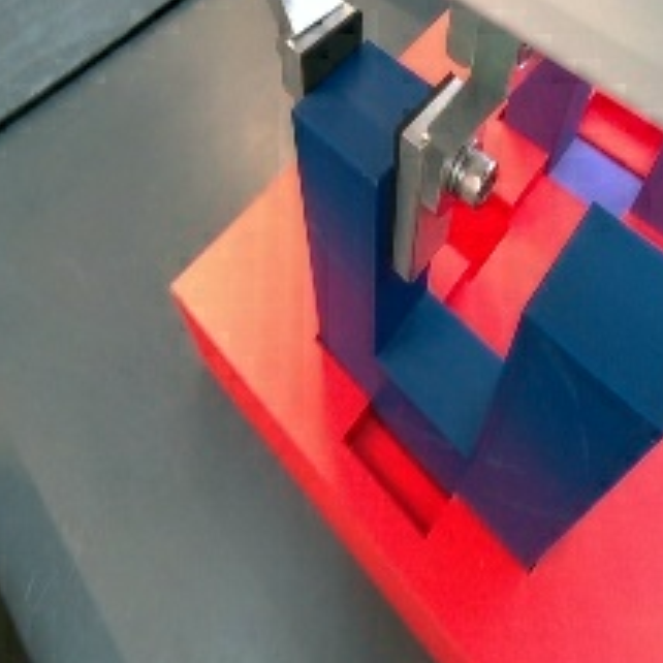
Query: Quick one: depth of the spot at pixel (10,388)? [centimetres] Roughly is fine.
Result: 26 cm
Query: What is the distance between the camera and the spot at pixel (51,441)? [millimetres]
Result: 252 mm
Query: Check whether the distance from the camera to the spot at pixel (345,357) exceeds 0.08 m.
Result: yep
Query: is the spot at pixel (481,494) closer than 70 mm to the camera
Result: nope
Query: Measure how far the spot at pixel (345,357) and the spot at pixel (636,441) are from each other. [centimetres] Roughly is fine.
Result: 11 cm
